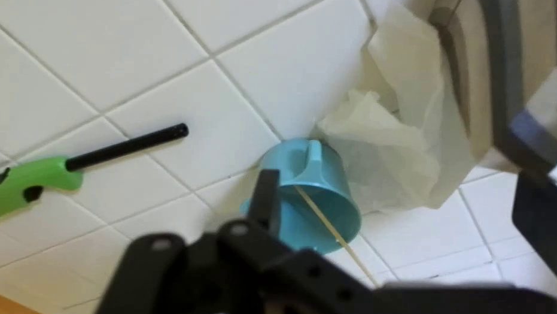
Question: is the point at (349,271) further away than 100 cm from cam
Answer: no

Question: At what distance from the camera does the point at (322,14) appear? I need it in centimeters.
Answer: I'd estimate 28.6 cm.

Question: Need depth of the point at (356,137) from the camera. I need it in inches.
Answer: It's 13.3 in away.

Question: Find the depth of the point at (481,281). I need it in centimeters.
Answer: I'd say 52.5 cm.

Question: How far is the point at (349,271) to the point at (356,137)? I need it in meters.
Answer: About 0.238 m apart.

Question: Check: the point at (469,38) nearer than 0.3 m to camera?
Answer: yes

